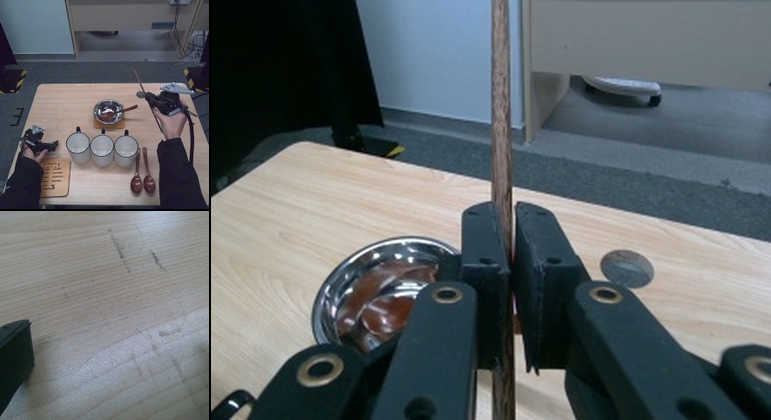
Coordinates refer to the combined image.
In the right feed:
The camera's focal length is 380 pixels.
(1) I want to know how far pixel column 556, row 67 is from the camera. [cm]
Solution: 144.9 centimeters.
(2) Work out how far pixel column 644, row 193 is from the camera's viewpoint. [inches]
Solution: 54.0 inches.
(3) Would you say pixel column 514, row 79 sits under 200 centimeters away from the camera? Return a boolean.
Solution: True
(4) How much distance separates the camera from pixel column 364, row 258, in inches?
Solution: 13.7 inches.
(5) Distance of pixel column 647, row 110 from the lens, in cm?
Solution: 181.3 centimeters.
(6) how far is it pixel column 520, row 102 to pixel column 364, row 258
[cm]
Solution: 135.0 centimeters.
